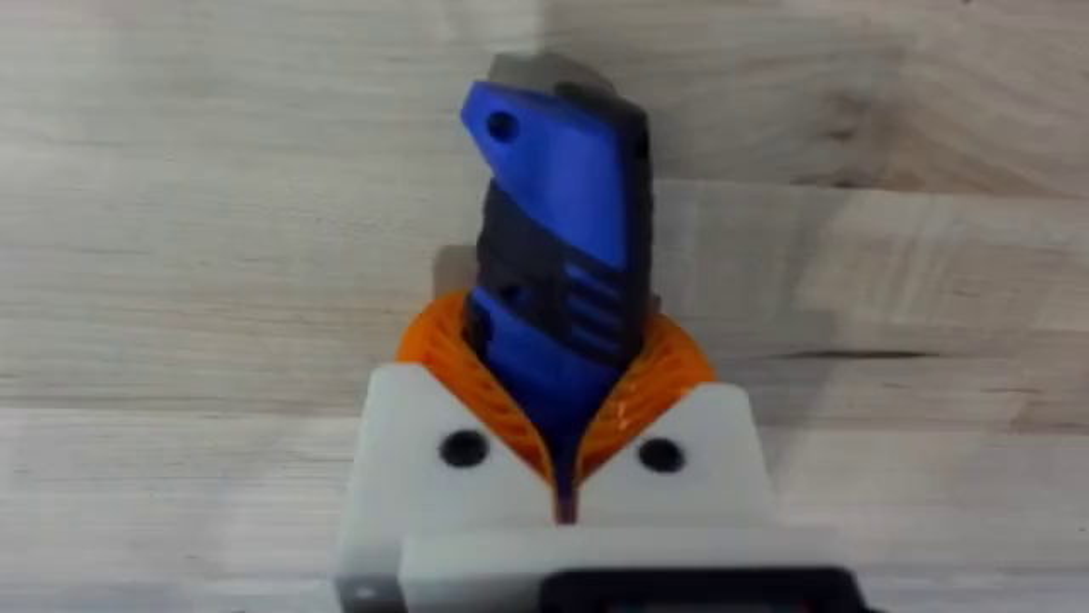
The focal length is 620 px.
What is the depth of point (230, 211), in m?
0.18
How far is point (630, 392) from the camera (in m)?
0.17
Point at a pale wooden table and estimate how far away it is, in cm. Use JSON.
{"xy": [203, 203], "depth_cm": 18.3}
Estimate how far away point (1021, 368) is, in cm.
23.2
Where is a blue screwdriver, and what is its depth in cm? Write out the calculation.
Pixel: (558, 256)
Endpoints: (468, 303), (647, 298)
Size in the image = sqrt((647 - 468)**2 + (303 - 298)**2) = 179 px
Actual size ~ 5.0 cm
Depth = focal length * actual size / size in the image = 620 * 5.0 / 179 = 17.3 cm
